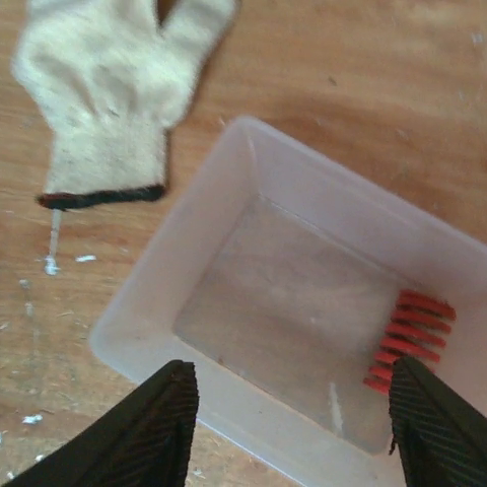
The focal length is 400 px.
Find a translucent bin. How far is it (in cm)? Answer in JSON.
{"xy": [163, 294], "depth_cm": 17.8}
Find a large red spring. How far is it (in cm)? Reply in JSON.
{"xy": [410, 340], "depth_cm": 18.8}
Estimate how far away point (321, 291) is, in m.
0.217
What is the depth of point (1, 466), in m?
0.195
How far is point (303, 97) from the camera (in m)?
0.241
